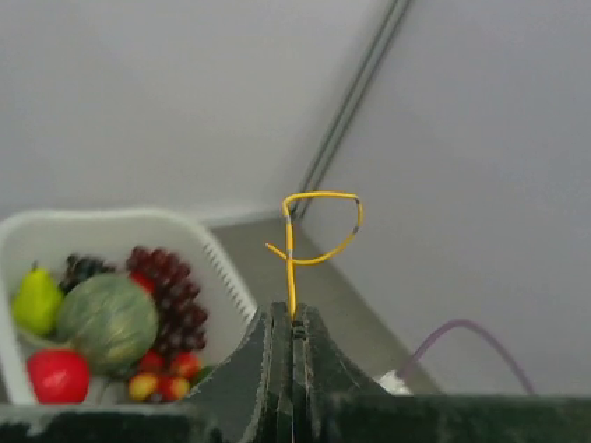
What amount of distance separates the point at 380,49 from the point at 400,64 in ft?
0.153

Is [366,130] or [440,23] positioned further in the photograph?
[366,130]

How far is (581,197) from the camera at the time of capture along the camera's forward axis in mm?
766

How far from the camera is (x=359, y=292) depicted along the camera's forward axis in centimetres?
104.0

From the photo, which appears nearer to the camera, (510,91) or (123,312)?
(123,312)

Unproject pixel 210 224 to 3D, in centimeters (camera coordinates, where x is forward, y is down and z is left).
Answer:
(103.2, 0.6, 15.9)

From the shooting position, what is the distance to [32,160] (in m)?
0.756

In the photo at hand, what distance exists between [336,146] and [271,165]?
13.8cm

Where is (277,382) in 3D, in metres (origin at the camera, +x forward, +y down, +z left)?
(0.091, 0.027, 0.003)

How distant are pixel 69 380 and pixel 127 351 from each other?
72 mm

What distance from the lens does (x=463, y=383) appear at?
3.074 ft

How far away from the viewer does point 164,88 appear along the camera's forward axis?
80.7 cm

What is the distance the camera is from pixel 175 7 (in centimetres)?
73.3

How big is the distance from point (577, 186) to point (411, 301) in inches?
14.14

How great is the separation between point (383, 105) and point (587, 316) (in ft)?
1.624

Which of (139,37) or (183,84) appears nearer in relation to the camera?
(139,37)

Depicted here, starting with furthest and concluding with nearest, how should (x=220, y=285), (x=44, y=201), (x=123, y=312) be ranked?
(x=44, y=201) > (x=220, y=285) > (x=123, y=312)

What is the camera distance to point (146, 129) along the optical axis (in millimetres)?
836

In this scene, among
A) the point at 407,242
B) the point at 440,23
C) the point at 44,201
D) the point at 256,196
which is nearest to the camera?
the point at 44,201

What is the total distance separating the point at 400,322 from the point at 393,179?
0.263 metres

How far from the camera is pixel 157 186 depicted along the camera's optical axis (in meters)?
0.927

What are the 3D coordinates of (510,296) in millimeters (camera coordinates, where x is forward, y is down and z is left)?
(860, 120, -342)

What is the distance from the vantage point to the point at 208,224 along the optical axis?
3.380 ft
